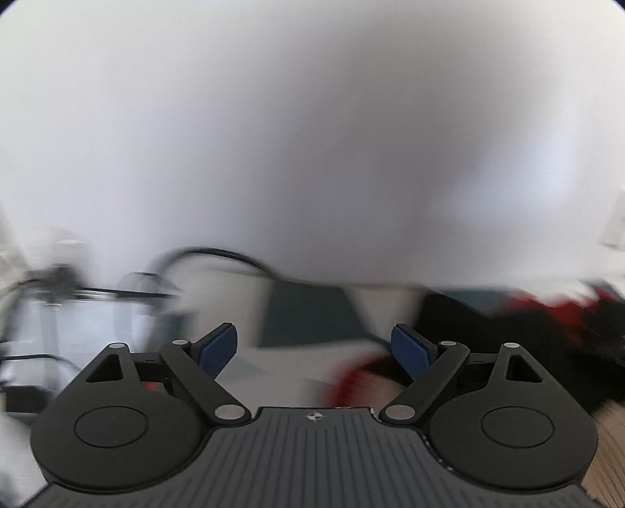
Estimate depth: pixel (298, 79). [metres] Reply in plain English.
The estimated depth of pixel (298, 79) from the camera is 0.180m.
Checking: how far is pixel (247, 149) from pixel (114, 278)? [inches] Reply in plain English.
The distance separating pixel (247, 149) and pixel (114, 278) is roughly 8.9in.
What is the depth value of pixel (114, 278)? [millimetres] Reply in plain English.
From the lens, pixel (114, 278) is about 282mm away.
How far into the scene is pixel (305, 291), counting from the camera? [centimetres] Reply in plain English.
Seen from the camera, pixel (305, 291) lies at a depth of 27.7cm.
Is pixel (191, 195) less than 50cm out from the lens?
Yes.
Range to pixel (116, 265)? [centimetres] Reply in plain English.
In camera coordinates, pixel (116, 265) has a depth of 27.3cm.
